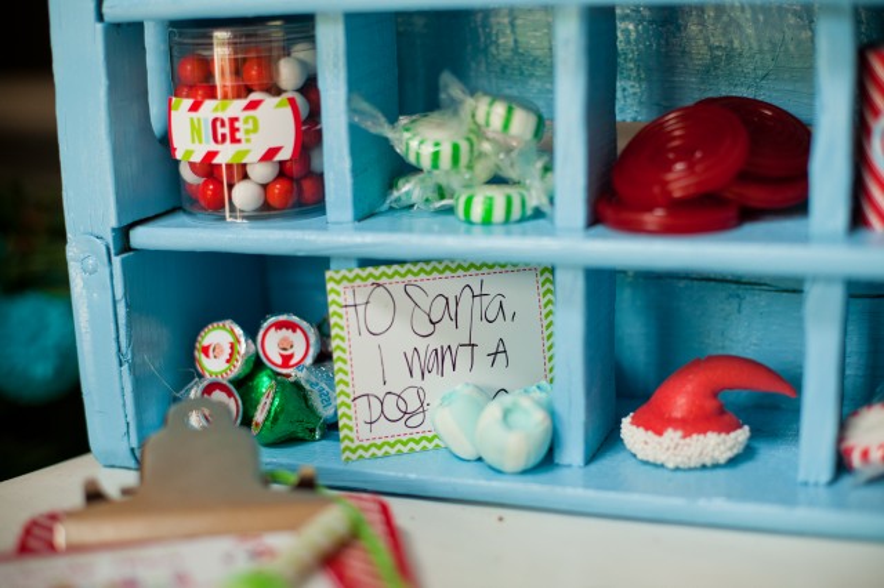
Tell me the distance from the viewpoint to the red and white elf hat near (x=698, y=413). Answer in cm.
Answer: 70.7 cm.
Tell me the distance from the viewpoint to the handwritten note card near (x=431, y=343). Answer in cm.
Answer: 73.5 cm.
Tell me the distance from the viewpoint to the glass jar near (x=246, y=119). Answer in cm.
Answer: 70.6 cm.
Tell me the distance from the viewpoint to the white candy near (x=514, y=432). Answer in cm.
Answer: 69.4 cm.
